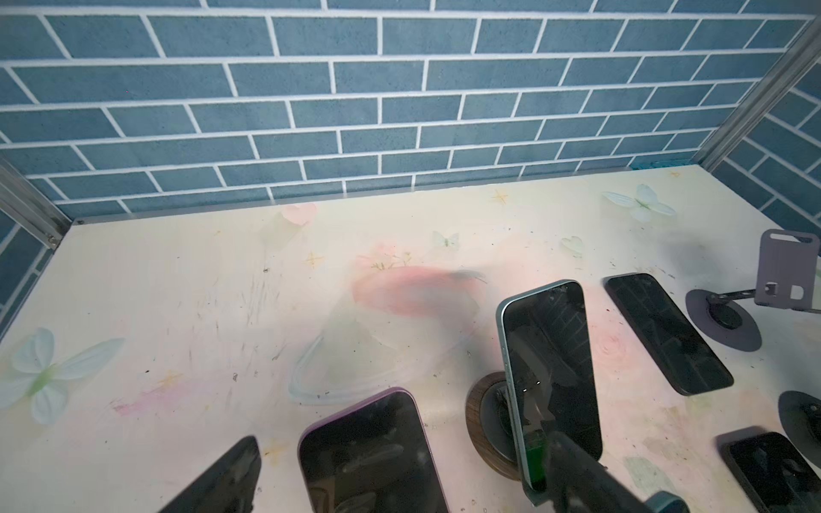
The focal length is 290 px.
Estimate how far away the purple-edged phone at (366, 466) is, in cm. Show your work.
Real size ≈ 7.1 cm
Edges: (306, 485), (429, 447)
Size in the image = √((429 − 306)² + (485 − 447)²) = 129 px
Depth = focal length × real size ÷ size in the image = 290 × 7.1 ÷ 129 = 16.0 cm
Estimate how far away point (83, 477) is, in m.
0.252
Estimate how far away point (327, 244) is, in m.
0.421
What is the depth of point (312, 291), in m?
0.373
